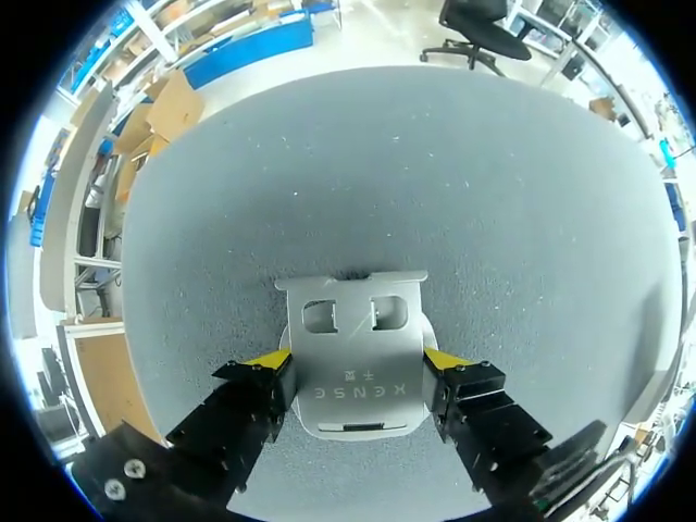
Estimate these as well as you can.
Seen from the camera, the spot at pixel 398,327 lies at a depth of 96 mm.
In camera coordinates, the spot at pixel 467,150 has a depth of 126 mm.
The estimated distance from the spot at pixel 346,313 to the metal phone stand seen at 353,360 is 21 mm.
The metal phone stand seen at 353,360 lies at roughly 95 mm from the camera.
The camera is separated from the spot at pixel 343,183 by 125 mm.
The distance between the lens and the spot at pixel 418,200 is 123 mm.
